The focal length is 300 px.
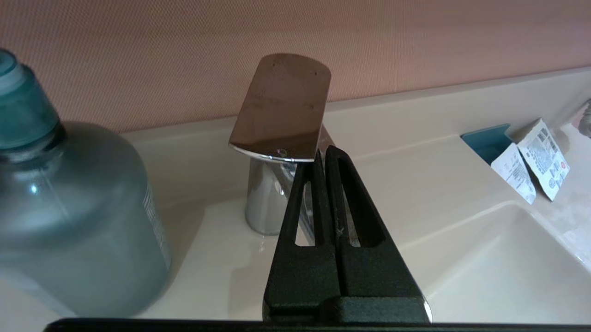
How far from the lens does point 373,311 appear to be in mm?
63

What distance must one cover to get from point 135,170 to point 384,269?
0.14 meters

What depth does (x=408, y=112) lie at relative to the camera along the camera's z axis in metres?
0.33

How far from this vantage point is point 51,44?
0.544 feet

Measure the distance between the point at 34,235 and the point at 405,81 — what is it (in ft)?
1.03

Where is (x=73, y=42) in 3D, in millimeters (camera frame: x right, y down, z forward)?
(-129, -75, 170)

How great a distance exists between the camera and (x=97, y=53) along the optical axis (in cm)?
17.8

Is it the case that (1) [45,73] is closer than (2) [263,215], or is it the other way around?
(1) [45,73]

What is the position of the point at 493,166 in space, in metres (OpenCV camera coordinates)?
(0.264, -0.007, 0.393)

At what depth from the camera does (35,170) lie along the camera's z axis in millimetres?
124

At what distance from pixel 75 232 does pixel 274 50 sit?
172 millimetres

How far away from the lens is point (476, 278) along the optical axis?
1.135 feet

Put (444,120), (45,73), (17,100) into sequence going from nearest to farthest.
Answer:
(17,100) < (45,73) < (444,120)

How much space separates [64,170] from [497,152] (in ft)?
1.64

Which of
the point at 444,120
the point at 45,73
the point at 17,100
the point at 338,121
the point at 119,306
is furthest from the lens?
the point at 444,120

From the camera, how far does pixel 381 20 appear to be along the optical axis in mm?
244

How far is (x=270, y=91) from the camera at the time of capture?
13.8cm

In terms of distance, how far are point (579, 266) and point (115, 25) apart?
454mm

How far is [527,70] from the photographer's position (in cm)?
38.9

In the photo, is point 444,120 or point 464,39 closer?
point 464,39

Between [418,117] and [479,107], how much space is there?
0.10 meters

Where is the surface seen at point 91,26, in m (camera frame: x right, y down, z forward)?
(-0.117, -0.084, 0.167)

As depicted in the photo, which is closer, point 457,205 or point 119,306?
point 119,306
